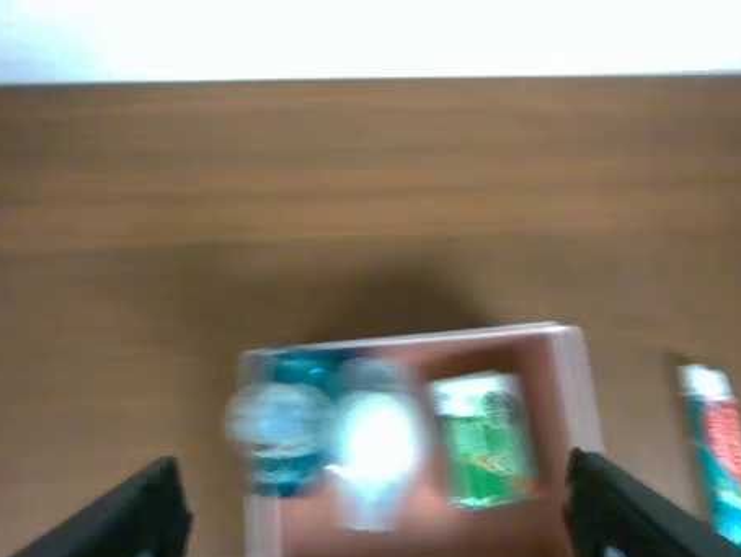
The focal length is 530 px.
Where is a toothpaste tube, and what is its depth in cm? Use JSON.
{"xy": [705, 384], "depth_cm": 41.1}
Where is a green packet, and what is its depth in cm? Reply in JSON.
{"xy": [492, 474], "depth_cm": 36.5}
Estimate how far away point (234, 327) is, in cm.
40.8
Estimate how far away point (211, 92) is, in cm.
45.8
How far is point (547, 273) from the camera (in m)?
0.433
